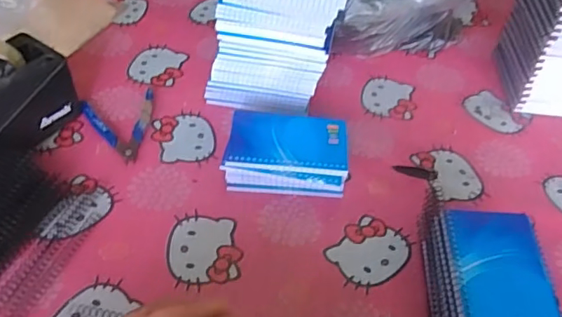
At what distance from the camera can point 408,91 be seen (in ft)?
2.38

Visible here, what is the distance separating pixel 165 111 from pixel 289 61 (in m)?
0.17

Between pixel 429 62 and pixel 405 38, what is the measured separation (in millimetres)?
57

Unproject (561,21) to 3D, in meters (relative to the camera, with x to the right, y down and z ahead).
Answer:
(0.324, -0.158, 0.601)

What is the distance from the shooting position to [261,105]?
2.194 feet

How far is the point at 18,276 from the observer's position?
1.619 ft

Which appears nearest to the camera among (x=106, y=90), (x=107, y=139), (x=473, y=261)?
(x=473, y=261)

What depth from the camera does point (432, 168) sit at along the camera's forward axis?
2.063 feet

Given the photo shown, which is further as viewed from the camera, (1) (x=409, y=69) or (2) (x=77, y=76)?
(1) (x=409, y=69)

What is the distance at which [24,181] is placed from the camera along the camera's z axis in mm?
542

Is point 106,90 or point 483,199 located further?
point 106,90

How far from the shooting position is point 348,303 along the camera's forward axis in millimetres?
504

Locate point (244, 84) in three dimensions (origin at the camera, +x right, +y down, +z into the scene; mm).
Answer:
(-46, -93, 658)

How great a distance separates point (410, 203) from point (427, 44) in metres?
0.29

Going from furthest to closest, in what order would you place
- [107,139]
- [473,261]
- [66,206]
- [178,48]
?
[178,48] → [107,139] → [66,206] → [473,261]

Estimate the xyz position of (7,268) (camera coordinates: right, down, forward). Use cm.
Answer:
(-26.0, 10.5, 49.5)

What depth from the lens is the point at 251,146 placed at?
0.57m

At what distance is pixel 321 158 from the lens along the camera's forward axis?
1.866 feet

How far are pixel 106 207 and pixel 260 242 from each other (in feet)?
0.56

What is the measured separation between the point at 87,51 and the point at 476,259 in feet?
1.86

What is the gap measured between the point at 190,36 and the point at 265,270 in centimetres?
40.1

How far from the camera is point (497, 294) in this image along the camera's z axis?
444 mm

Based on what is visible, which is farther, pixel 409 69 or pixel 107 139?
pixel 409 69
